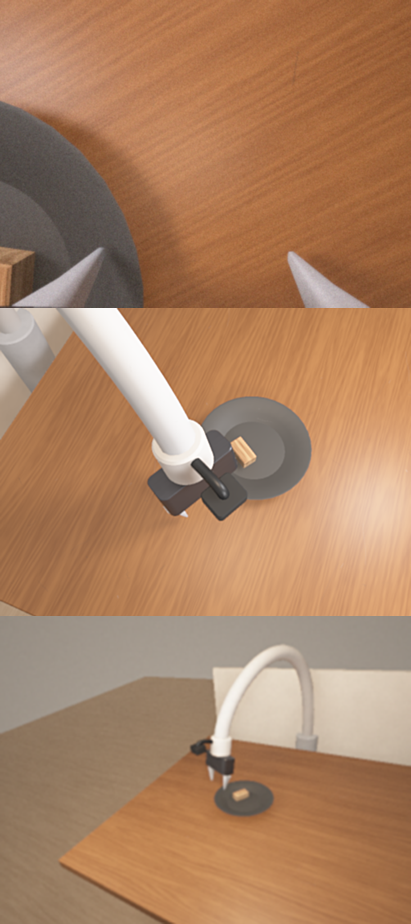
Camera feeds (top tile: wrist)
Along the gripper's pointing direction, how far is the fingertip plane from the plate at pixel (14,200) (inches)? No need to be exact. ~1 in
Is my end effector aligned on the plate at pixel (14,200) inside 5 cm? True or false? False
